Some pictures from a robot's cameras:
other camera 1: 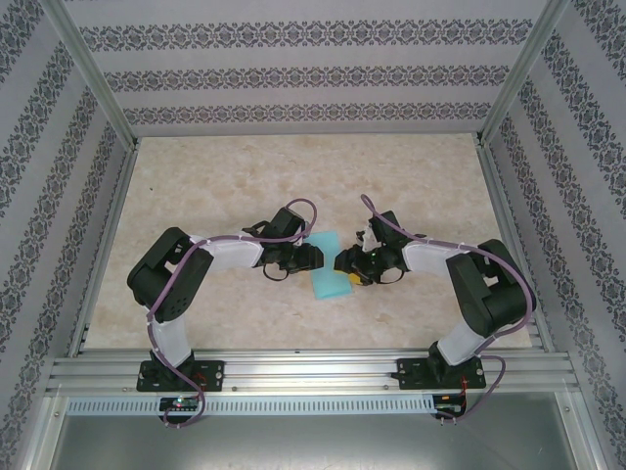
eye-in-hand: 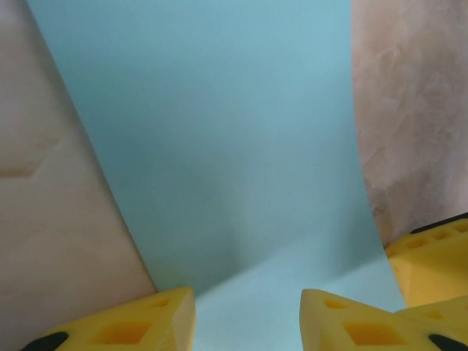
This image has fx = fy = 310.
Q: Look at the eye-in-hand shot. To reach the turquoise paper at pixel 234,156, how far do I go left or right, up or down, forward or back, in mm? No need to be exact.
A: 4 mm to the left, 40 mm up, 20 mm forward
